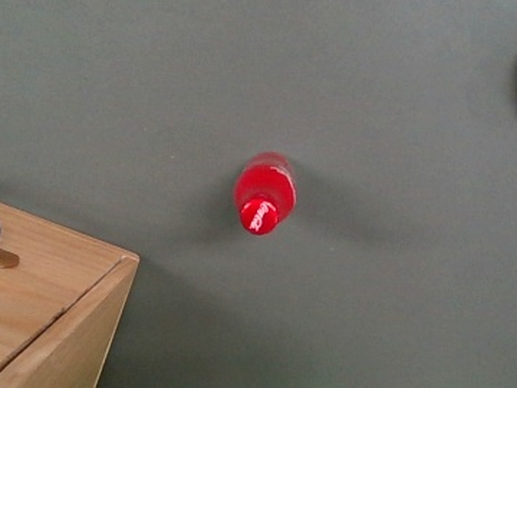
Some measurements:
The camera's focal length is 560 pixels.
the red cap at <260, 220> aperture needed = 26 millimeters
